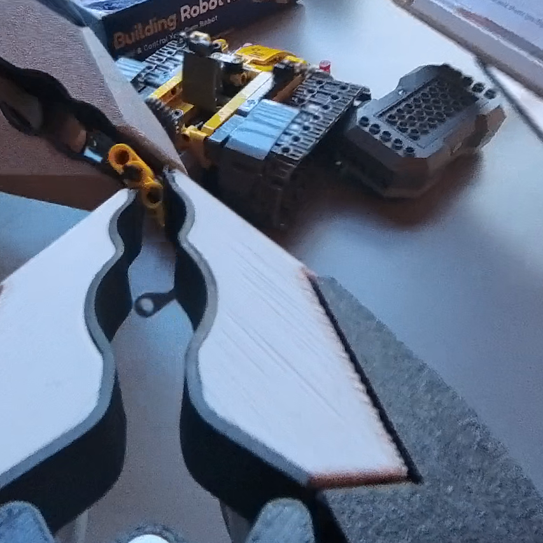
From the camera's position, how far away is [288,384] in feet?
0.263

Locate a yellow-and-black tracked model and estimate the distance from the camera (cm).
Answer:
(249, 109), 29.8 cm

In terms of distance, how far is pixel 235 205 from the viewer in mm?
299

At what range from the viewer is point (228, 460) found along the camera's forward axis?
7.1 cm

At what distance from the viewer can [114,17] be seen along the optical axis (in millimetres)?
382

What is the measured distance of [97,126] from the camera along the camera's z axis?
158 millimetres

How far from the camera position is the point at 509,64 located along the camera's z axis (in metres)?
0.308

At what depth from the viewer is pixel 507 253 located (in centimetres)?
31.7

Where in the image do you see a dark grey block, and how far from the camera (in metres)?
(428, 123), 0.331 metres

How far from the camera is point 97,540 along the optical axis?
0.206 meters
